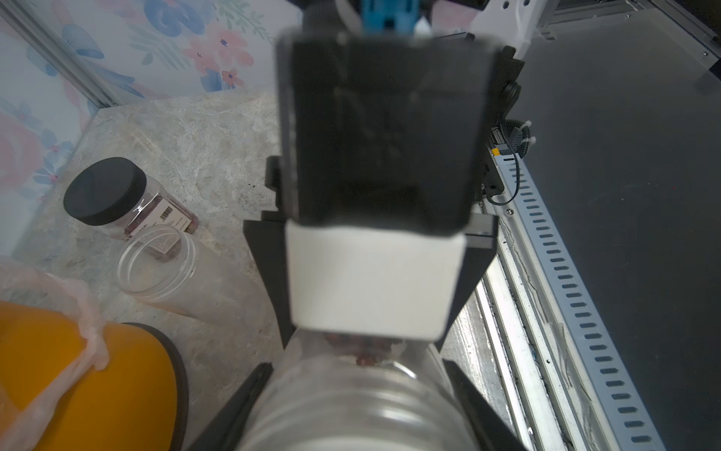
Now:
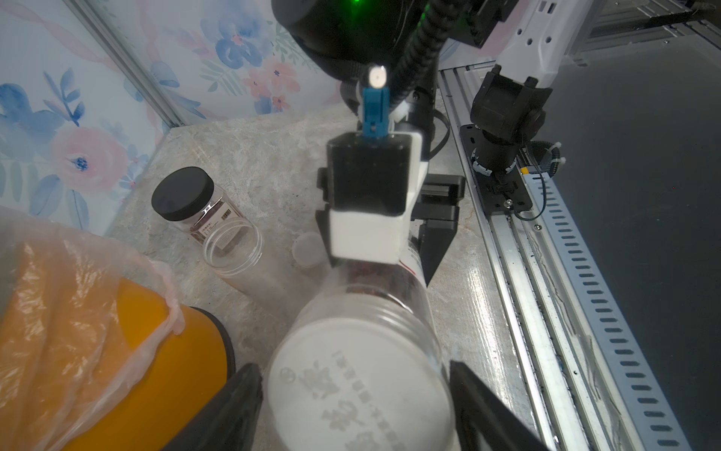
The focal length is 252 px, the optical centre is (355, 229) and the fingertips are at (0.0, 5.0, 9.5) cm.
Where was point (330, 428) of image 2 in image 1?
out of view
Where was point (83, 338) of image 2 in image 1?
out of view
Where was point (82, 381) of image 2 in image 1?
out of view
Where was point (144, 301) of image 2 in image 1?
[51, 332]
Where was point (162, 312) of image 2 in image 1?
[75, 347]
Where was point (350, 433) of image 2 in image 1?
out of view
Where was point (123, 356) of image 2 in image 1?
[7, 420]
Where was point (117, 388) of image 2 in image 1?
out of view
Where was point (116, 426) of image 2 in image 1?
out of view
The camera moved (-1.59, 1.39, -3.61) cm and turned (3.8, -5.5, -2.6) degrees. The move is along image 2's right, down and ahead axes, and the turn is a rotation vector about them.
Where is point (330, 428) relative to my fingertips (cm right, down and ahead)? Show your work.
In image 1: out of view, so can't triangulate
Estimated depth ≈ 8.3 cm
Right of the camera ≈ -0.8 cm
Down from the camera ≈ 6.1 cm
Offset = (right, down, depth) - fingertips = (-0.8, 6.1, 8.3) - (0.0, 5.0, 9.5) = (-0.8, 1.1, -1.2) cm
Would closing now pinch that exact spot? yes
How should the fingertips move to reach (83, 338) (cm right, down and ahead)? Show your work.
In image 1: out of view, so can't triangulate
Estimated depth ≈ 17.6 cm
Right of the camera ≈ -19.1 cm
Down from the camera ≈ 7.1 cm
Offset = (right, down, depth) - fingertips = (-19.1, 7.1, 17.6) - (0.0, 5.0, 9.5) = (-19.1, 2.1, 8.1) cm
Would closing now pinch that exact spot? no
